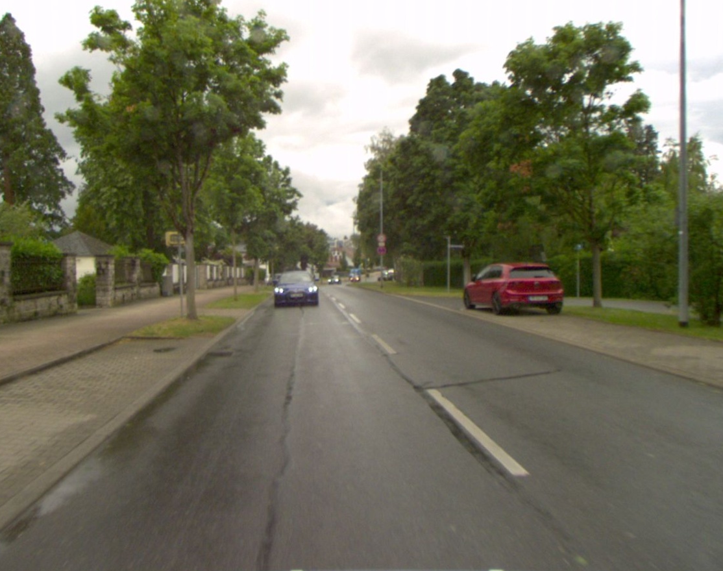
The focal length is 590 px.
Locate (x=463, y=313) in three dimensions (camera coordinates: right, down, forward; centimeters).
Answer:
(286, 84, 1817)

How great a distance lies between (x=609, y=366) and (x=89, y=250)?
125 feet

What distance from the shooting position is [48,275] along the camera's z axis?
16.5 meters

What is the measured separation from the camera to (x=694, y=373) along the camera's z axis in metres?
8.62

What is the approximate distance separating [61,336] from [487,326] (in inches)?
393

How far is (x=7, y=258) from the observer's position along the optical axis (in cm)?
1383

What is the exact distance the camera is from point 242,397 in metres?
7.69

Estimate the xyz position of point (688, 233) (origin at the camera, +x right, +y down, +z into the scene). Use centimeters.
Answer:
(662, -108, 1309)

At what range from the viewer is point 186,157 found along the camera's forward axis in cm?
1460

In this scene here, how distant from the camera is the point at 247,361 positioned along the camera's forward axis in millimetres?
10612

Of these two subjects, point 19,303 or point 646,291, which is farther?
point 646,291

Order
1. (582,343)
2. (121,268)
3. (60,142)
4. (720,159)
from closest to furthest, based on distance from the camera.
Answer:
(582,343)
(121,268)
(720,159)
(60,142)

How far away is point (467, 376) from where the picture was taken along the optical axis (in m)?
8.77

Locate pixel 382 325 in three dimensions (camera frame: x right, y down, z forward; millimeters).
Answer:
(406, 1049, 15824)

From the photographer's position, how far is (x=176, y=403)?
23.9 feet

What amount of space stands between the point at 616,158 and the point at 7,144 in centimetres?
4889

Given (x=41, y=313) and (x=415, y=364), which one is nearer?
(x=415, y=364)

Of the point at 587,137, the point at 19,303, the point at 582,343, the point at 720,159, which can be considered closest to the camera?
the point at 582,343

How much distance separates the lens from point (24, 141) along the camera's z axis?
4803 cm

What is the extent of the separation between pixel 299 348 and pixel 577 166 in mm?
10268

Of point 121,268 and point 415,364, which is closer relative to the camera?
point 415,364

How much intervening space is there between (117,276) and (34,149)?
3303 cm

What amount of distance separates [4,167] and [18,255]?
43.8 metres
